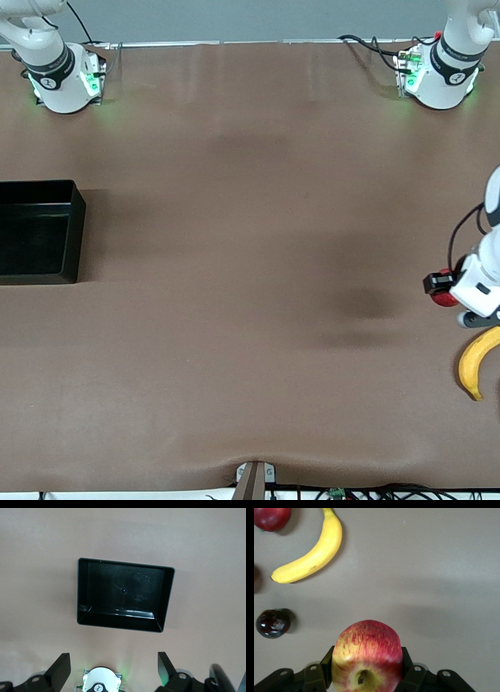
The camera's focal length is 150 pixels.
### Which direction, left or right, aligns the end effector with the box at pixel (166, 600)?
right

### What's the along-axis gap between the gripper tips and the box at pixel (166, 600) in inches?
14.9 inches

